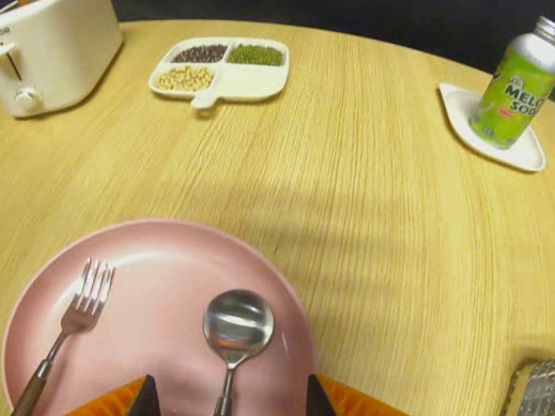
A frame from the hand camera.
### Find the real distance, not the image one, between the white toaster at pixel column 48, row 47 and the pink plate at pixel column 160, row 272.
Approximately 31.0 centimeters.

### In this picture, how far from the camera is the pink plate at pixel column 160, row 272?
It's 23.5 centimeters away.

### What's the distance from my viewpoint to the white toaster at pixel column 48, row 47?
The white toaster at pixel column 48, row 47 sits about 28.4 centimeters away.

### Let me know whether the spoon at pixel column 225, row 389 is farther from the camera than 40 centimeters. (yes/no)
no

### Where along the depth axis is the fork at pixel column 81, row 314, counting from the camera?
20.3 centimeters.

